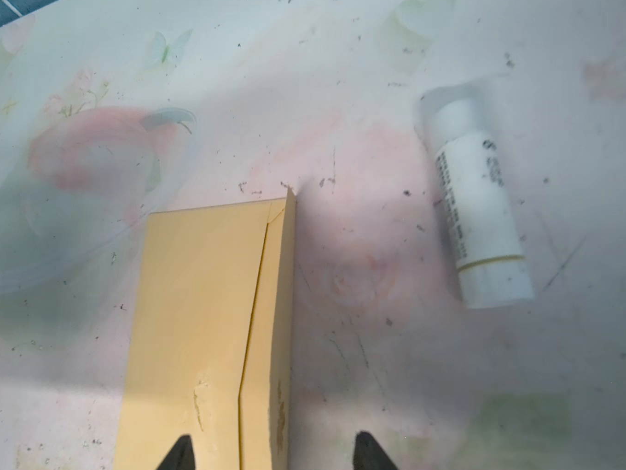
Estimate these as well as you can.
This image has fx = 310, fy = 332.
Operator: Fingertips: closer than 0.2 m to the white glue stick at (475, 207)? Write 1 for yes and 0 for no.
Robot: 1
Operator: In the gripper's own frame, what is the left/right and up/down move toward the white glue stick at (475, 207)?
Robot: right by 0.091 m / up by 0.050 m
